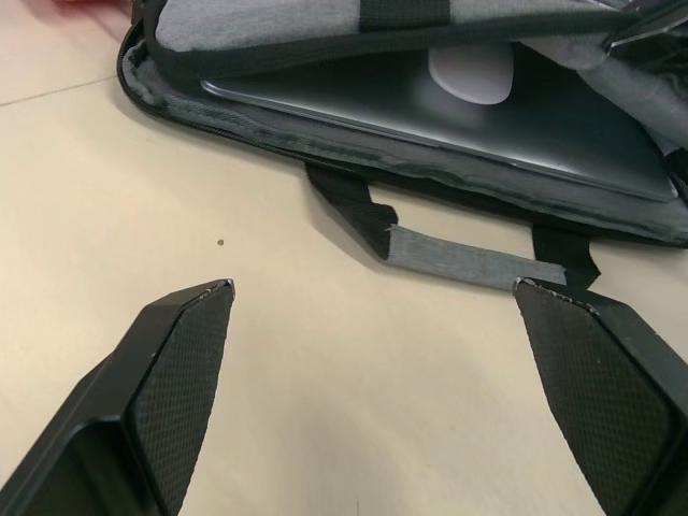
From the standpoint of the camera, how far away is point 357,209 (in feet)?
0.649

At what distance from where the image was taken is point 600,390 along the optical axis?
6.9cm

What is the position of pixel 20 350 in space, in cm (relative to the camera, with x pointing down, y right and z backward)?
(2.9, -10.0, -13.0)

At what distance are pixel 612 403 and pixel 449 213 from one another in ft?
0.510

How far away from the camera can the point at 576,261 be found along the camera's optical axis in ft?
0.713

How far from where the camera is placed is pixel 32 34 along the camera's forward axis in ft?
0.741

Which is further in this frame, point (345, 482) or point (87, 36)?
point (87, 36)

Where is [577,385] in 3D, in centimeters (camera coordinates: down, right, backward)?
(2.3, 4.3, -7.6)

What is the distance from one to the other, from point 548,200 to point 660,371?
0.185 meters

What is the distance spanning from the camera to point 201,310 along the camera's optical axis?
0.081 meters

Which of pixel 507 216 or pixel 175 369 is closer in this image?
pixel 175 369

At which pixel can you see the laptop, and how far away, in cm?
(452, 124), 22.4 cm

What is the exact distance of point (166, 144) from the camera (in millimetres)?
195

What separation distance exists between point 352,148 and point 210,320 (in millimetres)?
144

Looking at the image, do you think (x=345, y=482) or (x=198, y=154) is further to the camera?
(x=198, y=154)

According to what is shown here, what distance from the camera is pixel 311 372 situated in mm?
145

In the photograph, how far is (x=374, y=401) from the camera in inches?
5.69

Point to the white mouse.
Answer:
(472, 72)

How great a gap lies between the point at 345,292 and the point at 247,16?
13.7 centimetres
